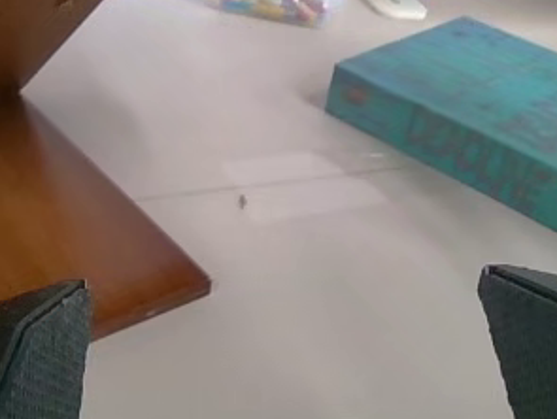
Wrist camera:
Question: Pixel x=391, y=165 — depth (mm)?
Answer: 437 mm, roughly.

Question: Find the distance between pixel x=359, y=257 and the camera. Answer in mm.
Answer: Maybe 356 mm.

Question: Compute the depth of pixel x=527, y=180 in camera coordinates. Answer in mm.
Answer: 409 mm from the camera.

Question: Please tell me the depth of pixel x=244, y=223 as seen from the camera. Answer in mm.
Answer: 362 mm.

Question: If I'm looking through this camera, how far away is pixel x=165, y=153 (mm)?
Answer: I'd say 400 mm.

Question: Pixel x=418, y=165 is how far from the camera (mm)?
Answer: Close to 442 mm.

